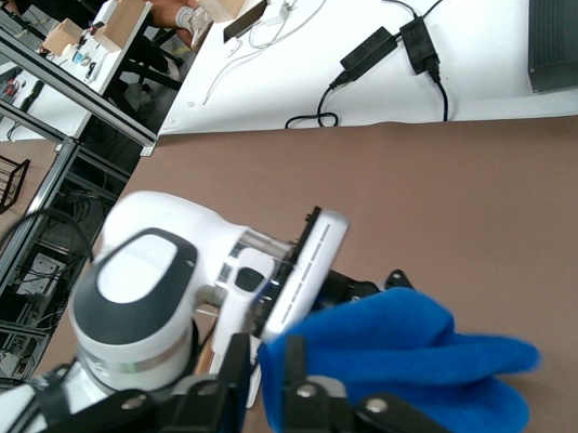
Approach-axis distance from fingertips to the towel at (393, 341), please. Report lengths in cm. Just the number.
3.8

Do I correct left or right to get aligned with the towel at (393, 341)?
right

